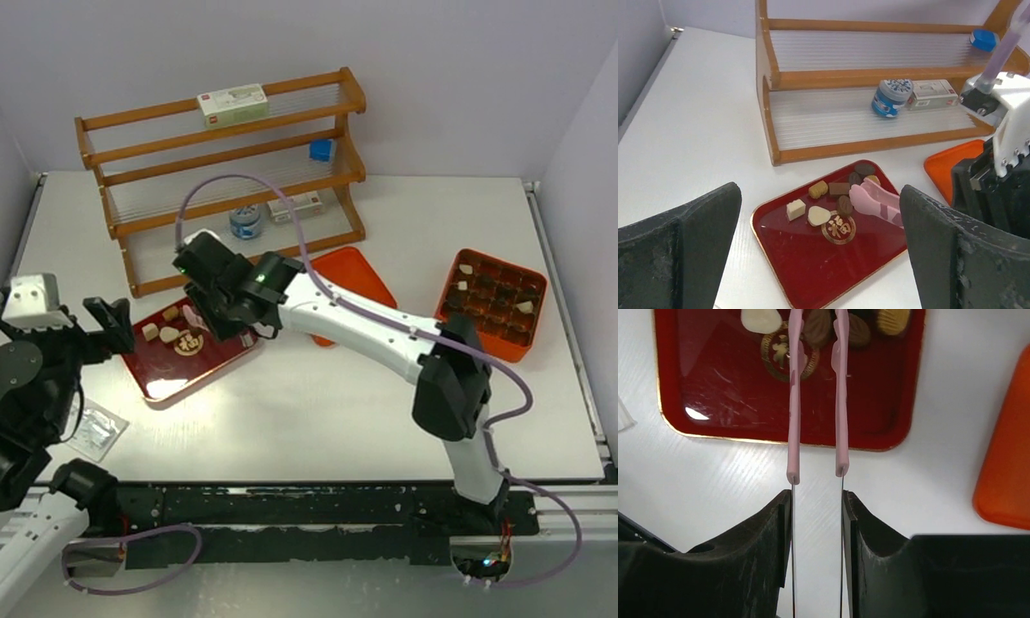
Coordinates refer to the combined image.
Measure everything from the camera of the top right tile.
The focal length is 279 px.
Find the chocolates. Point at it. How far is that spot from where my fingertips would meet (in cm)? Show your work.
Where the fingertips would meet: pixel (818, 189), depth ≈ 14.9 cm
Chocolates: pixel (818, 215), depth ≈ 42.6 cm
Ahead = object depth - fingertip depth = 42.6 - 14.9 = 27.7 cm
Right of the fingertips ≈ -1.2 cm
Down from the fingertips ≈ 7.3 cm
Straight-line distance = sqrt(ahead^2 + right^2 + down^2) = sqrt(27.7^2 + (-1.2)^2 + 7.3^2) = 28.7 cm
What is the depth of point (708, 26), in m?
0.64
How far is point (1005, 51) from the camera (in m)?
0.18
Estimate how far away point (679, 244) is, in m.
0.09
